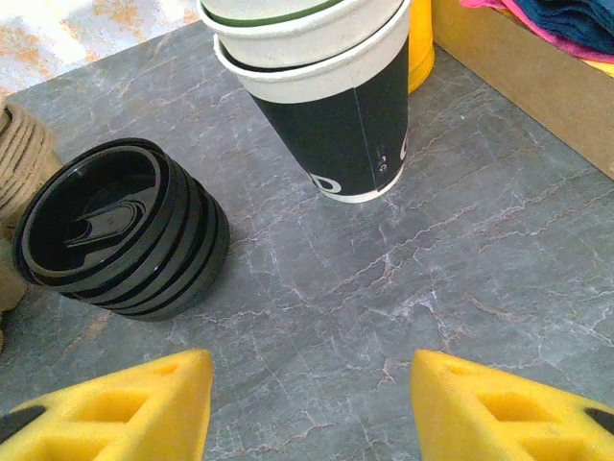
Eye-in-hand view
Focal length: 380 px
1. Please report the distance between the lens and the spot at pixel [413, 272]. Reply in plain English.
20.1 centimetres from the camera.
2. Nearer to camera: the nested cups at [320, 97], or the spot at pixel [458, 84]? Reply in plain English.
The nested cups at [320, 97] is nearer.
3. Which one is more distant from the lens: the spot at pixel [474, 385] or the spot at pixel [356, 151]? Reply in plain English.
The spot at pixel [356, 151], I'd say.
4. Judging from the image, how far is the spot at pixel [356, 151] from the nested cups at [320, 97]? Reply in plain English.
Approximately 4.3 centimetres.
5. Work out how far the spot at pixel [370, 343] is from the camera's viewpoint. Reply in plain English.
I'd say 19.0 centimetres.
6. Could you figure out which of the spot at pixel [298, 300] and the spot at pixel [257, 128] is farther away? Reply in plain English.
The spot at pixel [257, 128] is further away.
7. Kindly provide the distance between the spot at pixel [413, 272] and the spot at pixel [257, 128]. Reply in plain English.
~17.2 centimetres
